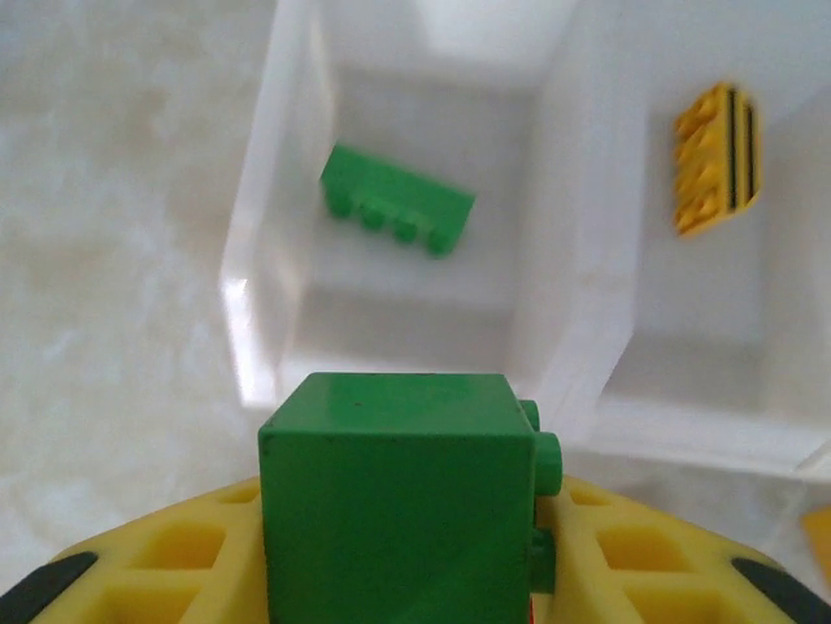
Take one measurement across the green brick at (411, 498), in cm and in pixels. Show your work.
Actual size ≈ 3.6 cm
Endpoints: (262, 498), (533, 498)
Size in pixels = 533 - 262 = 271 px
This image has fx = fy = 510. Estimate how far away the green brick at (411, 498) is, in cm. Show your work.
Depth = focal length · actual size / size in pixels = 510 · 3.6 / 271 = 6.8 cm
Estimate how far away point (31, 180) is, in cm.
24.3
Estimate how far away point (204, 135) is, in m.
0.250
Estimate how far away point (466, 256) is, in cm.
24.4
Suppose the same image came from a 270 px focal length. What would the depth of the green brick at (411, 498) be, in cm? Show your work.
Depth = focal length · actual size / size in pixels = 270 · 3.6 / 271 = 3.6 cm
